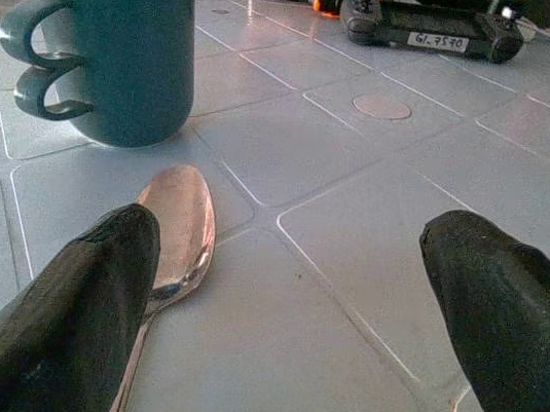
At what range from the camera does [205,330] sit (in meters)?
0.146

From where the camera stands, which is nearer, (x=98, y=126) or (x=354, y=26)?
(x=98, y=126)

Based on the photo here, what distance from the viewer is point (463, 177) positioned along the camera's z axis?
263 mm

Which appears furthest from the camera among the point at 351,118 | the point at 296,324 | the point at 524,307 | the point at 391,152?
the point at 351,118

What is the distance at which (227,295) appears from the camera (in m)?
0.161

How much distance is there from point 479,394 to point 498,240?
0.029 metres

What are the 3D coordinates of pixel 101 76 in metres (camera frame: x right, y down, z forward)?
(-0.083, -0.062, 0.195)

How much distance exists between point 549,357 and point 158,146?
218 mm

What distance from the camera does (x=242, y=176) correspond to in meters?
0.230

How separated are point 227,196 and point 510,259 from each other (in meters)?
0.153

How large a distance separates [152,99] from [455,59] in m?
0.388

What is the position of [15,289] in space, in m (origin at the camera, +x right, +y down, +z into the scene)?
(-0.095, 0.031, 0.150)

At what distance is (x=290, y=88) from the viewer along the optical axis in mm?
347

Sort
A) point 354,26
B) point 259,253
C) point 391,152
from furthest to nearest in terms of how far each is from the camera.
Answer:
point 354,26 → point 391,152 → point 259,253

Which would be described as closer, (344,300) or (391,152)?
(344,300)

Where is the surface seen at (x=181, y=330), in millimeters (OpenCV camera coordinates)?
(-33, 43, 145)

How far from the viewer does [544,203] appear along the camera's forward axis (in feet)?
0.822

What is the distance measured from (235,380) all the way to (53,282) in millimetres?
83

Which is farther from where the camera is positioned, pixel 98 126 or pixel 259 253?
pixel 98 126

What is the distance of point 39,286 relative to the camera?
0.065m

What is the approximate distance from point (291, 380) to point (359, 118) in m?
0.226

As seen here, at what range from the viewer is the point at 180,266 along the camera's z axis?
0.160 meters

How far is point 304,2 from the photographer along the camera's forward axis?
2.014 feet
